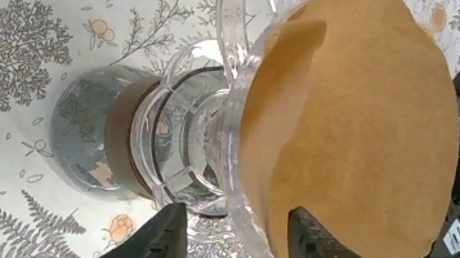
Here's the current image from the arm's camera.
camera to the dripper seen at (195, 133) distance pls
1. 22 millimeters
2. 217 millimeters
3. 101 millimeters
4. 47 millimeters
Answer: 2
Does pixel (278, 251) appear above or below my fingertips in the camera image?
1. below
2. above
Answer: 1
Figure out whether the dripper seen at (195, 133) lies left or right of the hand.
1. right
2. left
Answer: 2
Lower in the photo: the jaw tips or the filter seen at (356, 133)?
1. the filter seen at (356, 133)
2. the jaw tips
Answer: 2
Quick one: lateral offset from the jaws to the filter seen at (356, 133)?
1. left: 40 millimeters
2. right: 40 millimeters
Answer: 2
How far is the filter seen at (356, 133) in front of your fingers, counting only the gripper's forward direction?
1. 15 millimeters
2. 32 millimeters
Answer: 2
